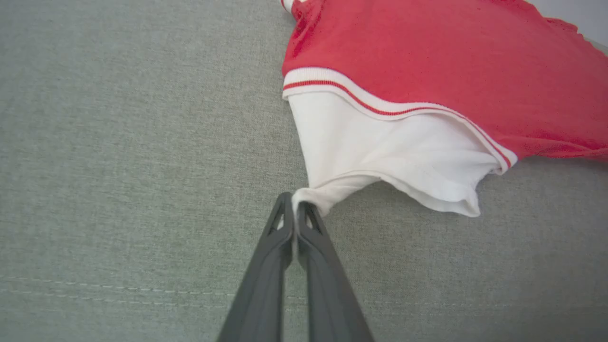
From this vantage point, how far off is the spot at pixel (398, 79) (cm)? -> 18.5 cm.
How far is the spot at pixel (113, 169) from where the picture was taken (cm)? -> 13.7 cm.
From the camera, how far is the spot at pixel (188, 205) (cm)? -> 14.2 cm.
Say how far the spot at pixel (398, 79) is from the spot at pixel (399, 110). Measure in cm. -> 3.1 cm.
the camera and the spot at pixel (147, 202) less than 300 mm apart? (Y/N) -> Y.
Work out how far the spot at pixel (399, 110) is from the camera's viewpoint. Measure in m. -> 0.173 m.
